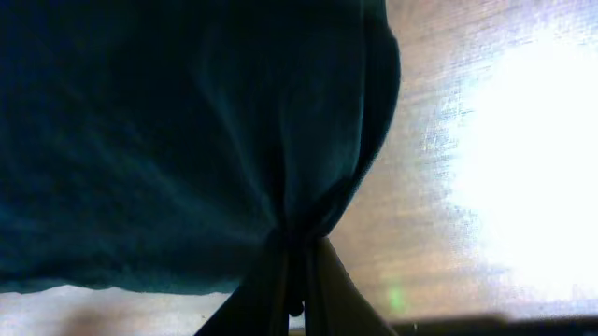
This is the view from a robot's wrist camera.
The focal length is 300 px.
Need to know if pixel (446,228) is further from the camera than pixel (586,102).
[A] No [B] Yes
[B] Yes
Please report the distance between the lens and pixel (404,114).
[A] 0.175 m [B] 0.282 m
[A] 0.175 m
Need the closer of pixel (529,163) and pixel (505,249) to the camera.
[A] pixel (505,249) [B] pixel (529,163)
[B] pixel (529,163)
